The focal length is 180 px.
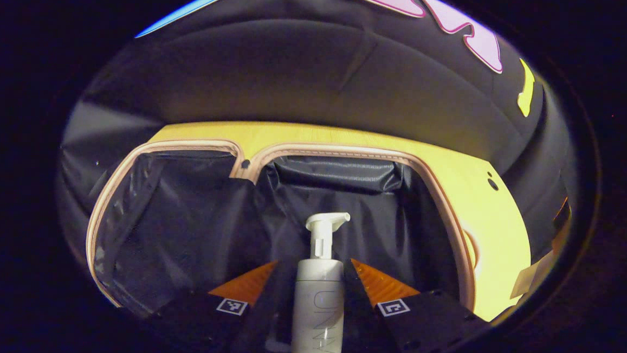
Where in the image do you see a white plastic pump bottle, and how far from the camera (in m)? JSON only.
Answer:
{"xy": [319, 306], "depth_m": 0.095}

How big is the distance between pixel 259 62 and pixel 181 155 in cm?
20.1

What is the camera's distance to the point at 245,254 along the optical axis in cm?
12.9

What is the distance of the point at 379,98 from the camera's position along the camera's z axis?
0.883 feet

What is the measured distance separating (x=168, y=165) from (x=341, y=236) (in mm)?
275

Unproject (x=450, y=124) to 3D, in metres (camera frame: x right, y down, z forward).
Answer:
(0.312, -0.141, 0.289)

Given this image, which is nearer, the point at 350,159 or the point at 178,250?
the point at 178,250

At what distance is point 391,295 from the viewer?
0.248 feet

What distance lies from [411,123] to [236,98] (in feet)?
1.17

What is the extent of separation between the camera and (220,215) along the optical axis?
0.14m

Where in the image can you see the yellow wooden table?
(490,224)

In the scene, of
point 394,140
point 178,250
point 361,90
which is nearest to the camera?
point 178,250

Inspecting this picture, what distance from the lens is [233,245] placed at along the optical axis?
12.1 cm

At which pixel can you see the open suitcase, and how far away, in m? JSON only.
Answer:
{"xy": [176, 224], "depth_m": 0.142}

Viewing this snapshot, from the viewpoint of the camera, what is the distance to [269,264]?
0.13 m

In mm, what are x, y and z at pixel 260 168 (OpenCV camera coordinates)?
(-61, -11, 192)

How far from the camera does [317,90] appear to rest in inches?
10.43

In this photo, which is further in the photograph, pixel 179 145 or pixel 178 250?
pixel 179 145

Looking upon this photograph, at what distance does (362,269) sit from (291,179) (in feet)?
0.46

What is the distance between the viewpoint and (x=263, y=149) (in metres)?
0.20
